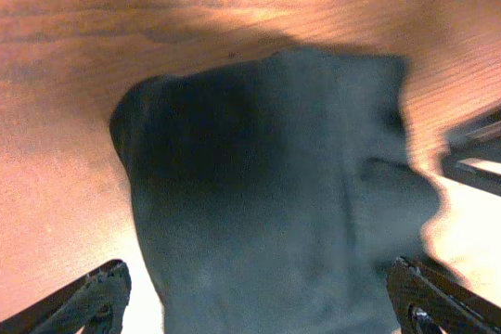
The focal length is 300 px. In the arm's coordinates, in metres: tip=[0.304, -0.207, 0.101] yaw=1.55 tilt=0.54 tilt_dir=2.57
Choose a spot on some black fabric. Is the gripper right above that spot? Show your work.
Black fabric: at (283, 202)
Where the gripper would land: (212, 221)
Error right in the image ≈ 0.048 m
Error up in the image ≈ 0.009 m
Image right, in the arm's axes = (cos(yaw), sin(yaw)) = (cos(1.55), sin(1.55)) = (0.021, 1.000)
Image up, in the arm's axes = (-sin(yaw), cos(yaw)) = (-1.000, 0.021)
Move = error right × image right + error up × image up = 0.048 × (0.021, 1.000) + 0.009 × (-1.000, 0.021) = (-0.008, 0.048) m
Target = tip + move = (0.304, -0.207) + (-0.008, 0.048) = (0.296, -0.159) m
Distance to move = √((-0.008)² + 0.048²) = 0.049 m
Lined up (within 0.02 m)? 0.049 ≥ 0.02, so no
